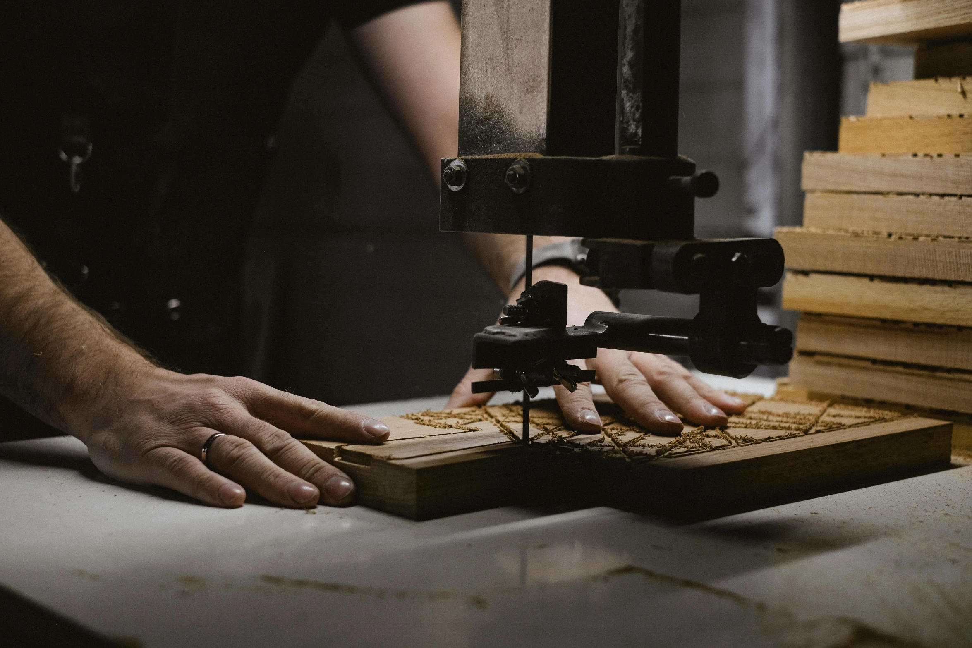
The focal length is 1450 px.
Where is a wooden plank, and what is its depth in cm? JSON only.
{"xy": [635, 460], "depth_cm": 79.8}
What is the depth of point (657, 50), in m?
0.736
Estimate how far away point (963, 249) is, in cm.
95.7
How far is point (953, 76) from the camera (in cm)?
102.0
